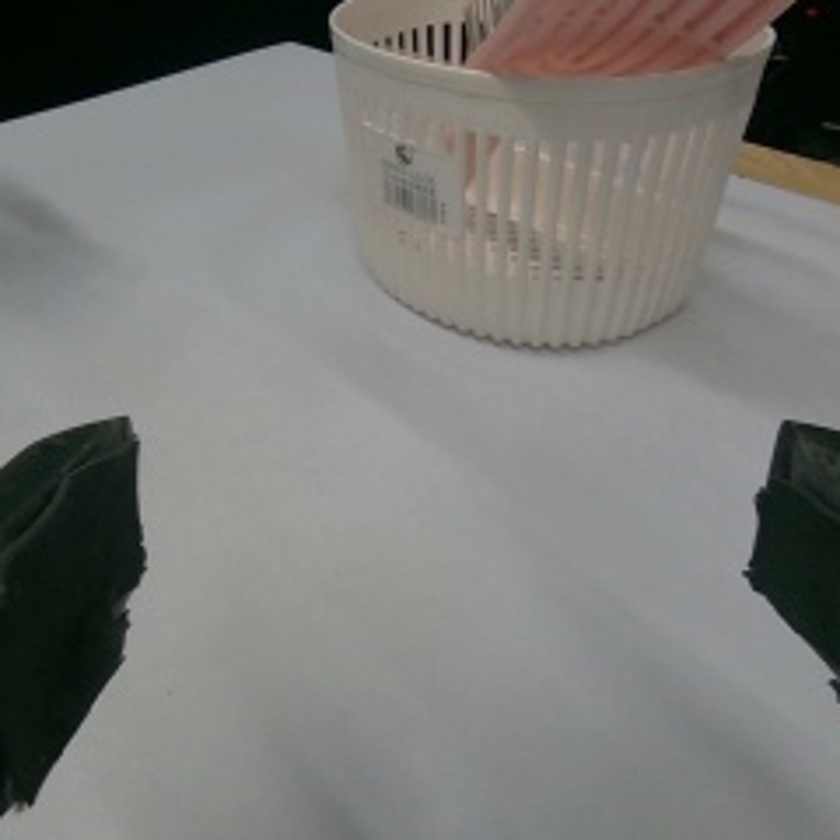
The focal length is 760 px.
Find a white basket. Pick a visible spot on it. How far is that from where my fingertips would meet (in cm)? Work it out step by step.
Where the fingertips would meet: at (430, 463), depth ≈ 11.2 cm
White basket: at (537, 183), depth ≈ 24.6 cm
Forward = object depth - fingertip depth = 24.6 - 11.2 = 13.4 cm
Right of the fingertips ≈ 4.5 cm
Down from the fingertips ≈ -8.3 cm
Total distance = sqrt(forward^2 + right^2 + down^2) = sqrt(13.4^2 + 4.5^2 + (-8.3)^2) = 16.4 cm
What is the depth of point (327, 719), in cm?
18.2
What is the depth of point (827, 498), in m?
0.079
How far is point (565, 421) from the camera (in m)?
0.259
